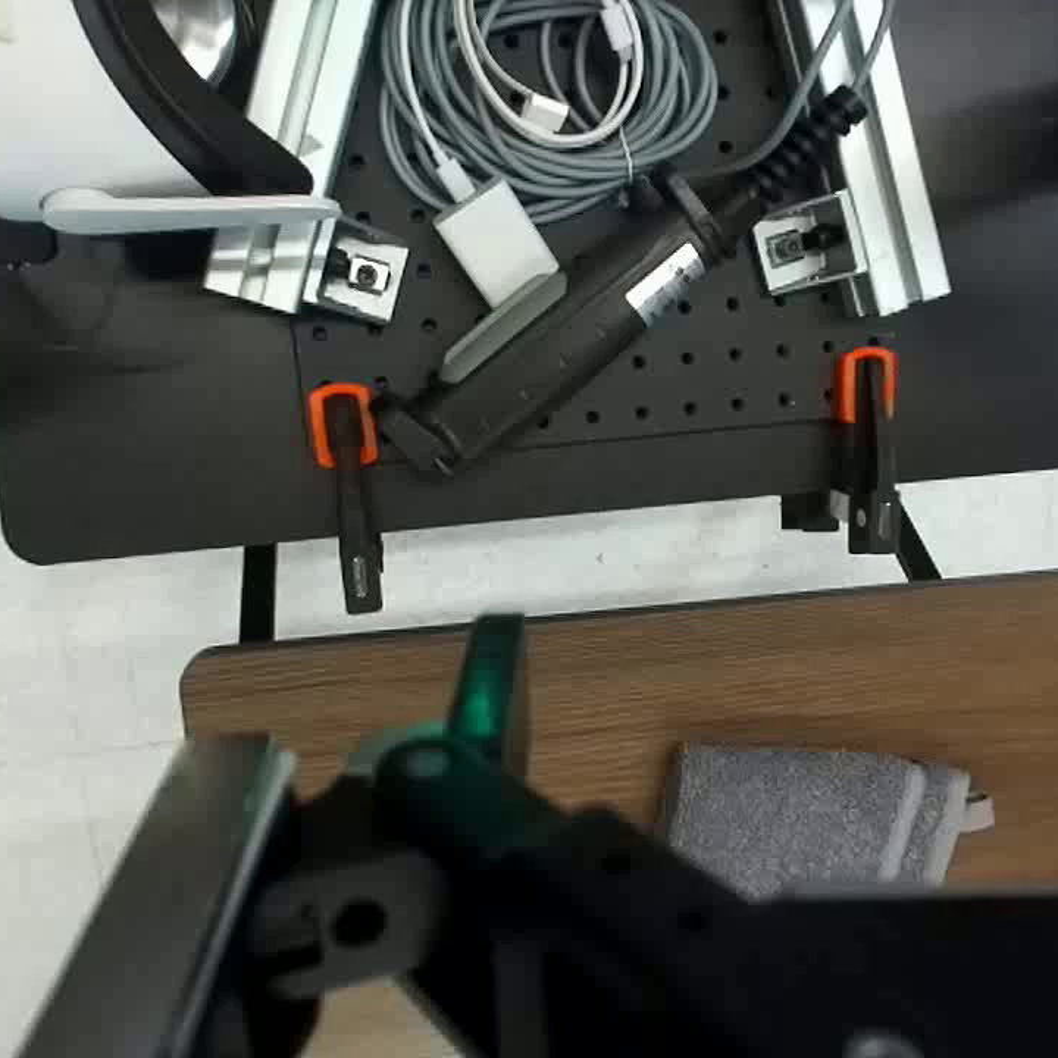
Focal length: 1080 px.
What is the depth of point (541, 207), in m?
0.521
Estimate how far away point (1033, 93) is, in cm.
57.5
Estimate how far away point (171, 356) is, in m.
0.510
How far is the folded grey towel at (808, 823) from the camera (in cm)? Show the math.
True size ≈ 18.8 cm
Endpoints: (660, 816), (970, 832)
Apparent size = √((970 - 660)² + (832 - 816)²) = 310 px
Distance from the camera = focal length × true size / apparent size = 1080 × 18.8 / 310 = 65.5 cm
